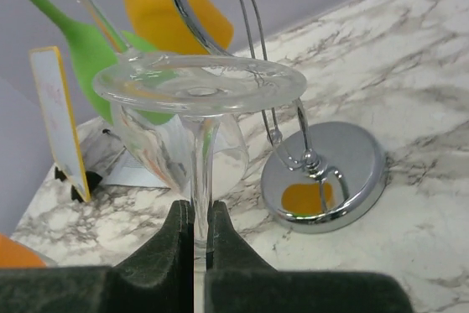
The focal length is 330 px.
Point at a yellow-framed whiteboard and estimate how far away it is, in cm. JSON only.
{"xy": [47, 61], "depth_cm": 60.3}
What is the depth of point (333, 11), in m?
0.598
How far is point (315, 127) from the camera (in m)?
0.419
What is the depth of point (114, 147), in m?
0.763
